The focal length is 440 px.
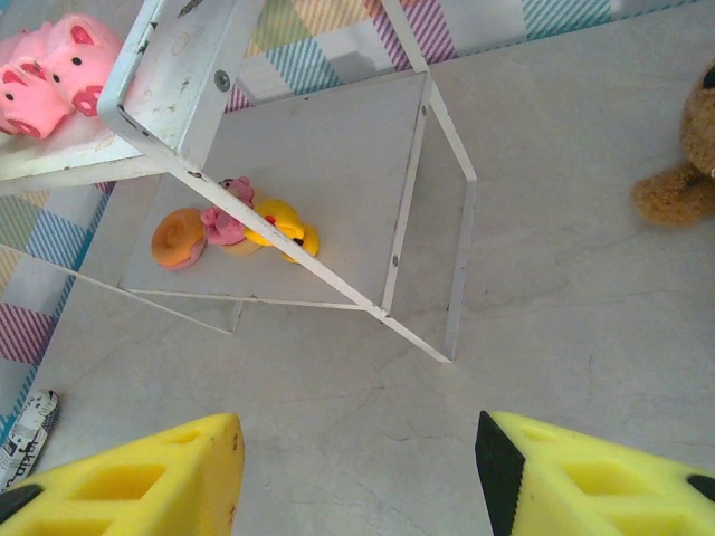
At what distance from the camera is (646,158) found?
1.330ft

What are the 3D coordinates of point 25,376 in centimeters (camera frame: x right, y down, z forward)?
(-56.7, 18.6, 75.4)

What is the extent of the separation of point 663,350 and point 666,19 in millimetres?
349

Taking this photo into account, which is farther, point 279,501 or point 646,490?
point 279,501

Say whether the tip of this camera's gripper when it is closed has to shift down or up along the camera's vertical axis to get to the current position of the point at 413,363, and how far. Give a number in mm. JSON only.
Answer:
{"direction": "down", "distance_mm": 58}

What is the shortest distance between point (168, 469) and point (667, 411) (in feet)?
1.244

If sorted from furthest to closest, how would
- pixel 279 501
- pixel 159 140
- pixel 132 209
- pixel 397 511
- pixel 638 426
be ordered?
1. pixel 132 209
2. pixel 279 501
3. pixel 397 511
4. pixel 638 426
5. pixel 159 140

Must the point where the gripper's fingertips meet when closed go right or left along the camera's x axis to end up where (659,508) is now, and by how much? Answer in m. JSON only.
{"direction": "right", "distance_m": 0.039}

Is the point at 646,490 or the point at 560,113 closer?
the point at 646,490

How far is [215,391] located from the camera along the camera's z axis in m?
0.535

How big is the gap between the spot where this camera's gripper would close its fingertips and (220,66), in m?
0.141

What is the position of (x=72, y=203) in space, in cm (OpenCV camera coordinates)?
(-53.1, -12.5, 82.5)

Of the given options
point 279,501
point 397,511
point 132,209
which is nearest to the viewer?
point 397,511

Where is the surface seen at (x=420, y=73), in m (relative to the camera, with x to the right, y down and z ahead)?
(0.055, -0.158, 0.352)

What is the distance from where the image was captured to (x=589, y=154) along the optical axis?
0.432m

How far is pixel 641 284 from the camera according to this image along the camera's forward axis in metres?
0.367

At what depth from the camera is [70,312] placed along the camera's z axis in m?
0.747

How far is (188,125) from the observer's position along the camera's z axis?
0.496 feet

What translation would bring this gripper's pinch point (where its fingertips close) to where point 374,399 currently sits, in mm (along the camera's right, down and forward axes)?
(21, 94, 344)

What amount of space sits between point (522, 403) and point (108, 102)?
14.47 inches

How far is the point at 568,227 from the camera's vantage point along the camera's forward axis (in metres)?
0.415

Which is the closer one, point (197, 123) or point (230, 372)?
point (197, 123)

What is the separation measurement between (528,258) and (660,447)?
183mm

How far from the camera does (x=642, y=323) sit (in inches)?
14.02

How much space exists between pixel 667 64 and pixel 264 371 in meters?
0.532

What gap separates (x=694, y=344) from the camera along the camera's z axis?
0.335 metres

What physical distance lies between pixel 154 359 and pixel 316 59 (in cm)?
48.1
